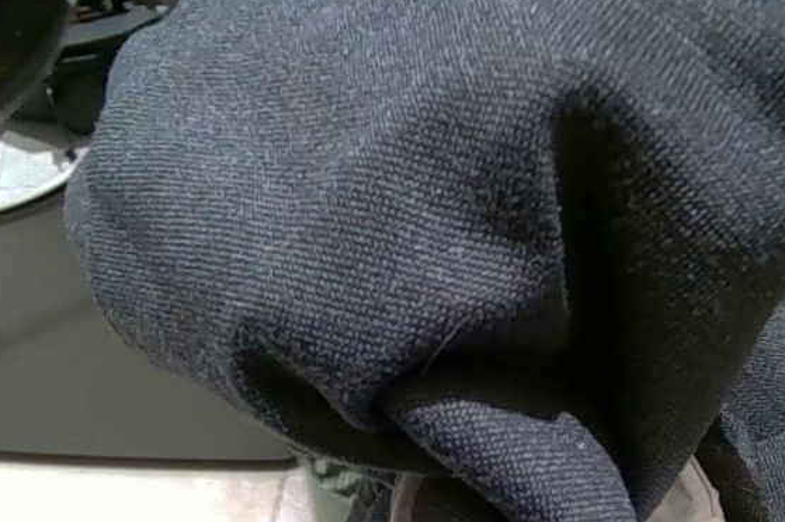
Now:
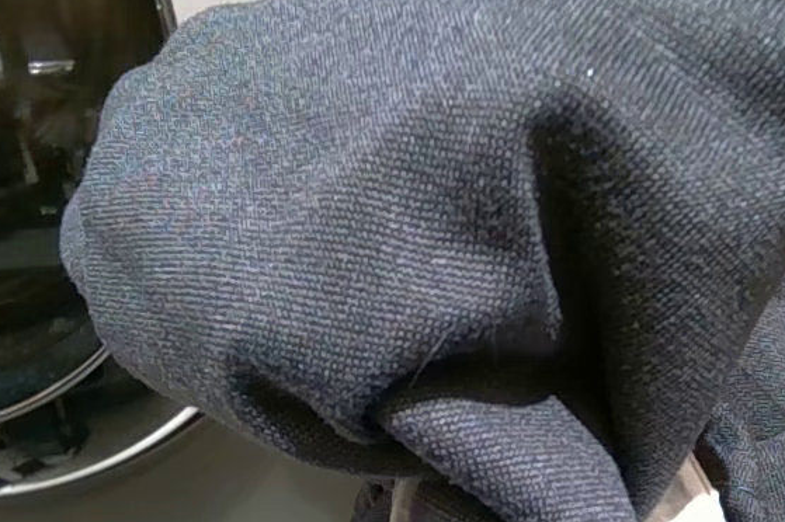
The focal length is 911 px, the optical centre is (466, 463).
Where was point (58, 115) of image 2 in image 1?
out of view
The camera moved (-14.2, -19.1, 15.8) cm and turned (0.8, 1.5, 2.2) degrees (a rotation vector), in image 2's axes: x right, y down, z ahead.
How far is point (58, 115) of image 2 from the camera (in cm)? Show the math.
Match in image 1: out of view, so can't triangulate
Estimated depth ≈ 40.9 cm
